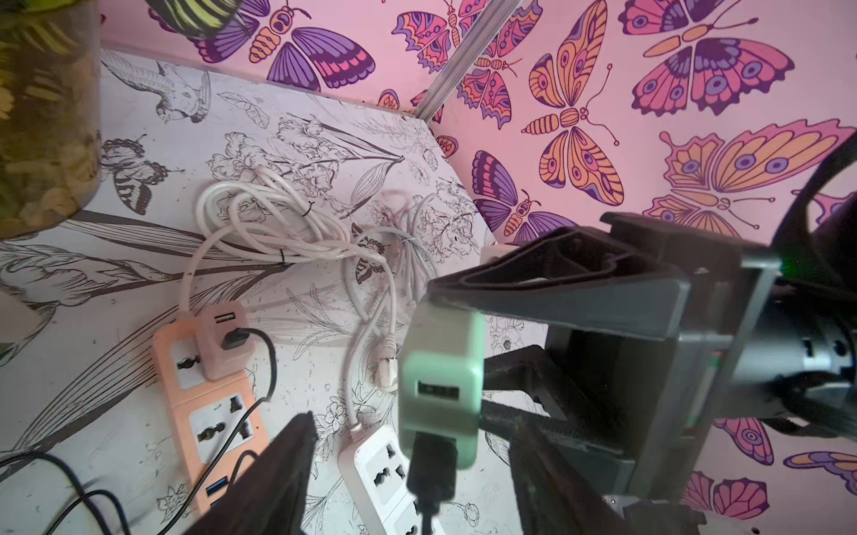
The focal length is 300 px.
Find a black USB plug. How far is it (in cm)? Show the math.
Location: (431, 467)
Endpoints: (406, 482), (455, 487)
Apparent size = sqrt((455 - 406)^2 + (487 - 482)^2) = 49 px
Real size ≈ 1.5 cm
Depth = focal length * real size / apparent size = 300 * 1.5 / 49 = 9.2 cm
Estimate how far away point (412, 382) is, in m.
0.097
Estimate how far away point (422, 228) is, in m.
0.524
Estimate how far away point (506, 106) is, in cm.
64.3
